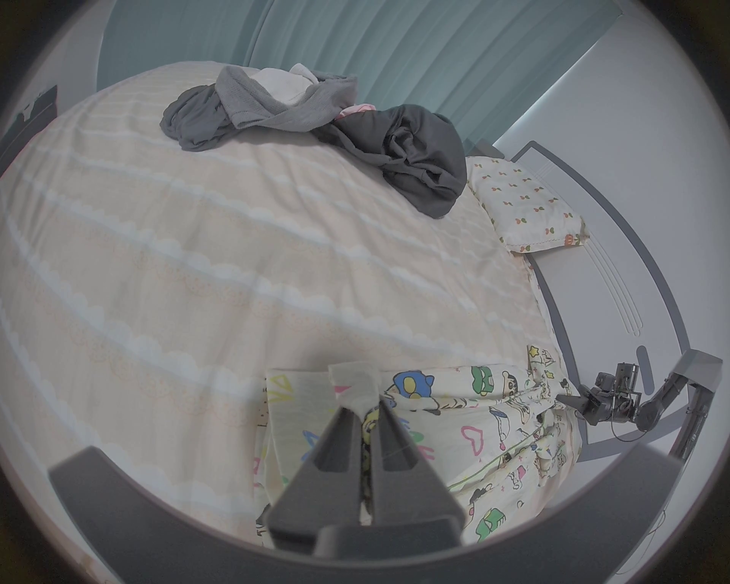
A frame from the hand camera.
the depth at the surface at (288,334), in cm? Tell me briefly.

14.2 cm, roughly.

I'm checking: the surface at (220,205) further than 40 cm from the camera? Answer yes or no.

no

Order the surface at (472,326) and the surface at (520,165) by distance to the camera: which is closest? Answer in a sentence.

It's the surface at (472,326).

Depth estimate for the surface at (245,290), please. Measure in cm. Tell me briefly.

Depth: 14.0 cm.

